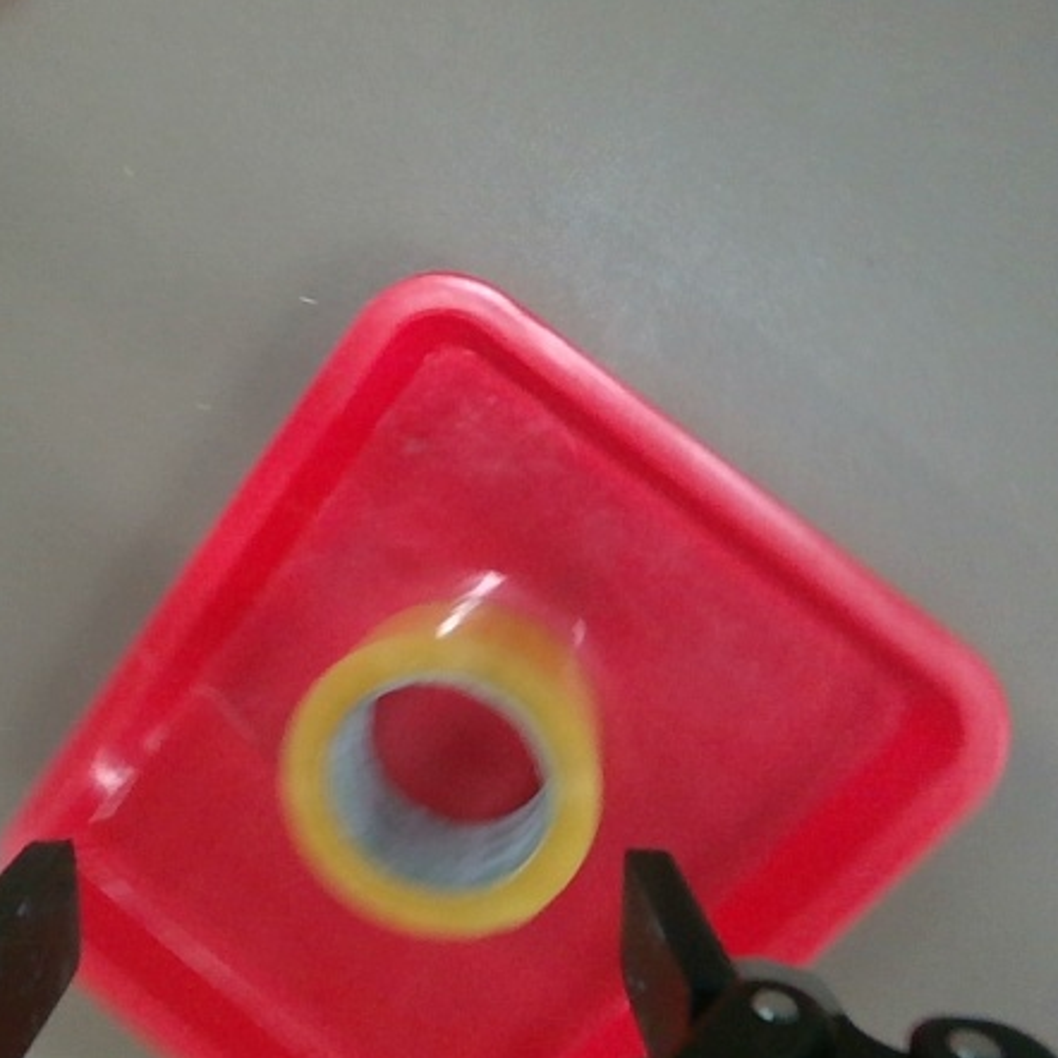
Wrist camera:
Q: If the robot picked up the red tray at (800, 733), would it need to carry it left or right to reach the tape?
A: left
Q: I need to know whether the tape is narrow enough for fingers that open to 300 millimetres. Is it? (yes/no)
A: Yes
